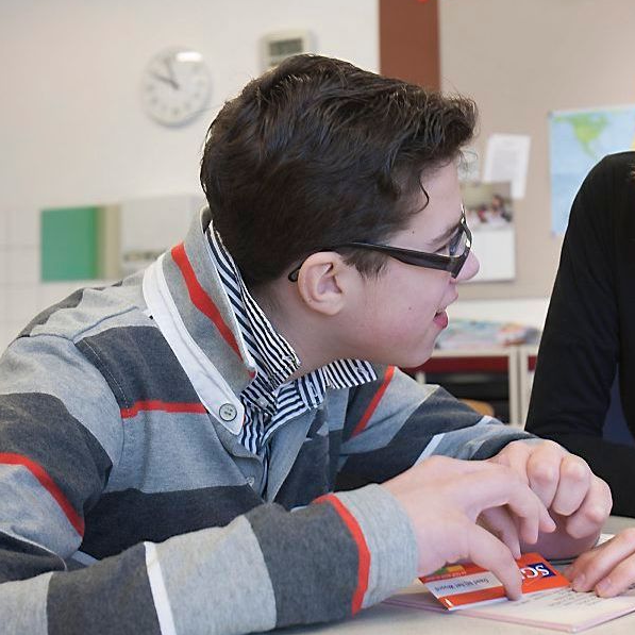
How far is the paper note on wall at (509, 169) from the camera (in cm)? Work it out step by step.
Edges: (513, 134), (513, 199)
True size ≈ 28.1 cm
Size in the image = 199 − 134 = 65 px
Focal length ≈ 1060 px
Depth = focal length × true size / size in the image = 1060 × 28.1 / 65 = 458.2 cm
